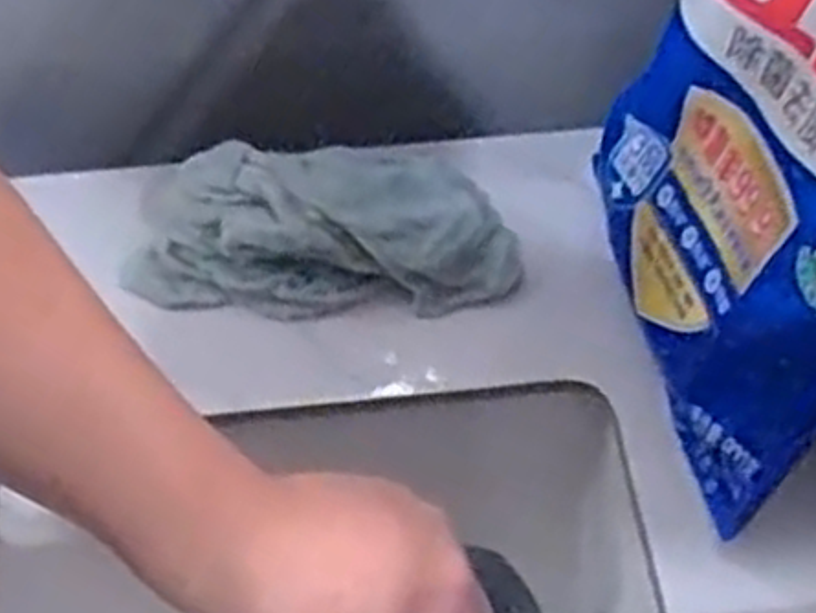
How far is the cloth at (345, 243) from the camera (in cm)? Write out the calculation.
Opposite edges: (128, 256), (523, 266)
Real size ≈ 21.0 cm
Size in the image = √((523 − 128)² + (266 − 256)²) = 395 px
Focal length ≈ 1210 px
Distance from the camera = focal length × real size / size in the image = 1210 × 21.0 / 395 = 64.3 cm
